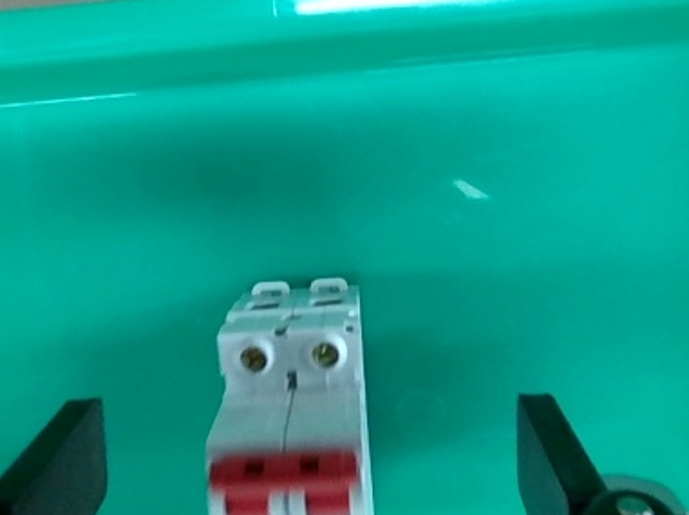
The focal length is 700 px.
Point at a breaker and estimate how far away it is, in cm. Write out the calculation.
Position in the image: (290, 440)
Edge pixels: (208, 436), (367, 431)
Apparent size = sqrt((367 - 208)^2 + (436 - 431)^2) = 159 px
True size: about 3.6 cm
Distance from the camera = focal length * true size / apparent size = 700 * 3.6 / 159 = 15.8 cm
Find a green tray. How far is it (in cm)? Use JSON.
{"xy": [588, 168], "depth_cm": 20.9}
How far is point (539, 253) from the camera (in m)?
0.212
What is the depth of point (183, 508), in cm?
22.2
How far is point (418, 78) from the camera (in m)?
0.207
